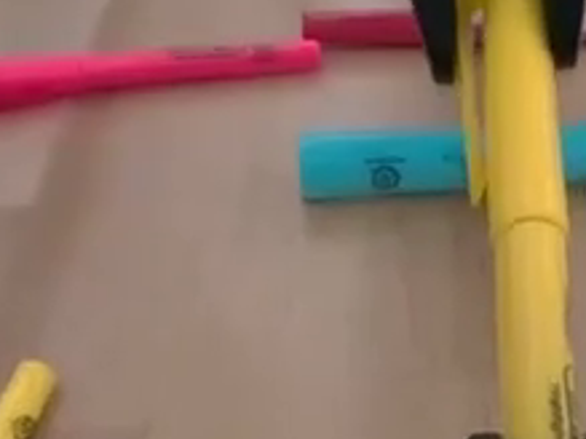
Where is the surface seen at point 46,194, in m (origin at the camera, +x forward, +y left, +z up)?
(0.267, 0.068, 0.006)

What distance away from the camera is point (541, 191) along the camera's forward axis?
11.8 cm

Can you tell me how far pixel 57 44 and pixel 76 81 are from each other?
0.105 feet

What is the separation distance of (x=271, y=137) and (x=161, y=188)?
3.7 centimetres

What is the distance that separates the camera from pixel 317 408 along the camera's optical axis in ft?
0.677

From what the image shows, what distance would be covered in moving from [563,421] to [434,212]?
154 mm

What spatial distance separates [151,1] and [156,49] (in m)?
0.029

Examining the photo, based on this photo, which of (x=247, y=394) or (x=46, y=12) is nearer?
(x=247, y=394)

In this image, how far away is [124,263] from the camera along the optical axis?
0.803 ft

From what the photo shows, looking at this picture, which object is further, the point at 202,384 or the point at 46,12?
the point at 46,12

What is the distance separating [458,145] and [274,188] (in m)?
0.055

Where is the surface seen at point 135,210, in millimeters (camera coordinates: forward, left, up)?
(259, 43, 2)

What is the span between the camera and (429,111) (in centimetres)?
28.2

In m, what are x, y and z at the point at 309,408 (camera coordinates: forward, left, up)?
(0.207, -0.004, -0.045)

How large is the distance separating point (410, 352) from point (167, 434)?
6.1cm

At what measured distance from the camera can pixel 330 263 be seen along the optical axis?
23.8cm

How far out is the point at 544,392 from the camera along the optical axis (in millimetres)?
100

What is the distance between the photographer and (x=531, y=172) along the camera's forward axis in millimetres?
120

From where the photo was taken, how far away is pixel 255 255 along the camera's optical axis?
0.243 meters

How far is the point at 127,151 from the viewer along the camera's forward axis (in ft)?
0.912
